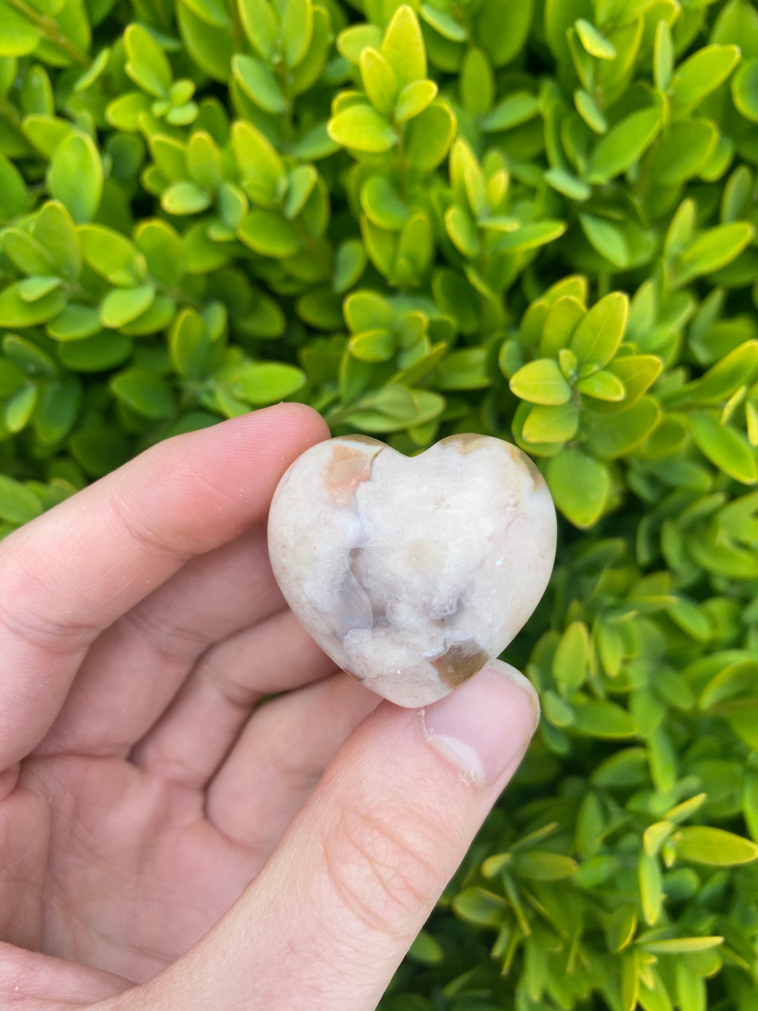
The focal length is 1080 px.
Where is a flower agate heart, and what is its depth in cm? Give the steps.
Position in the image: (413, 556)
Endpoints: (271, 560), (554, 554)
Span in pixels = √((554 − 271)² + (560 − 554)²) = 283 px
True span ≈ 4.7 cm
Depth = focal length × true span ÷ span in pixels = 1080 × 4.7 ÷ 283 = 17.9 cm
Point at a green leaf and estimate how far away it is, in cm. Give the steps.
Position in the image: (77, 176)
Endpoints: (73, 132), (81, 221)
Span in pixels = √((81 − 73)² + (221 − 132)²) = 89 px
True span ≈ 1.6 cm
Depth = focal length × true span ÷ span in pixels = 1080 × 1.6 ÷ 89 = 19.4 cm
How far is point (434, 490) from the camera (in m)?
0.179
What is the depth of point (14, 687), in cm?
20.0
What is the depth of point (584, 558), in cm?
21.4
